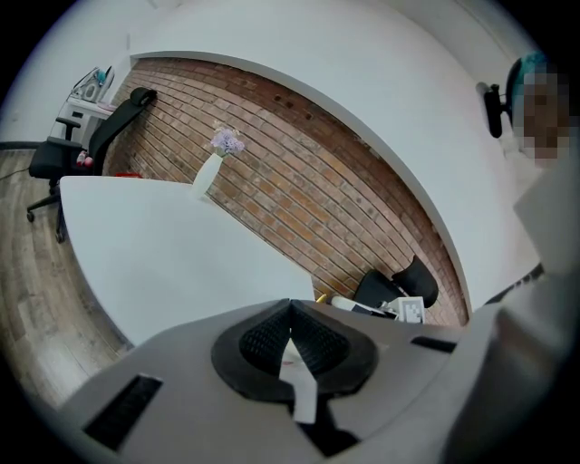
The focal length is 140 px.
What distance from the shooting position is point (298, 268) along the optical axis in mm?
694

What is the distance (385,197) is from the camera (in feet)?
2.042

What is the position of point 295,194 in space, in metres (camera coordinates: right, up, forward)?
(0.028, 0.180, 0.643)

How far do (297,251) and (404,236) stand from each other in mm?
632

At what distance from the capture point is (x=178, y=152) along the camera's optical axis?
0.617 m

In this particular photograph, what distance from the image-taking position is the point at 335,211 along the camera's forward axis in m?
0.651

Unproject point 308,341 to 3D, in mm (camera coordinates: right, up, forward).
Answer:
(13, -78, 82)

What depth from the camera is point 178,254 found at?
0.288 meters

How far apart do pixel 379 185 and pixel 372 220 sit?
0.188 m

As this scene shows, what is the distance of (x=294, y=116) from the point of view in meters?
0.564

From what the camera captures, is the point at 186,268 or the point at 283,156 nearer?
the point at 186,268

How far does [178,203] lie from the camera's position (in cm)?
43.3

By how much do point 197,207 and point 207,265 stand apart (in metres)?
0.304

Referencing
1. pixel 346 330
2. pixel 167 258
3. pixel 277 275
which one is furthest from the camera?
pixel 277 275

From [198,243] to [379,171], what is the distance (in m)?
0.843

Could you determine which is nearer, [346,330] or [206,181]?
[346,330]

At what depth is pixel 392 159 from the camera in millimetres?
491

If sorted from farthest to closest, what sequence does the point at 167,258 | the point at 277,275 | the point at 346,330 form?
the point at 277,275
the point at 167,258
the point at 346,330

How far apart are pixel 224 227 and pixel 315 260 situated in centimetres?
47.5

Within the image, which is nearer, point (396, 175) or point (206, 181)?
point (206, 181)

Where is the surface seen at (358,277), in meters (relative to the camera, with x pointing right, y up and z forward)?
(0.396, -0.266, 0.723)

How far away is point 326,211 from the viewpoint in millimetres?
653

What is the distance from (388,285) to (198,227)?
920mm
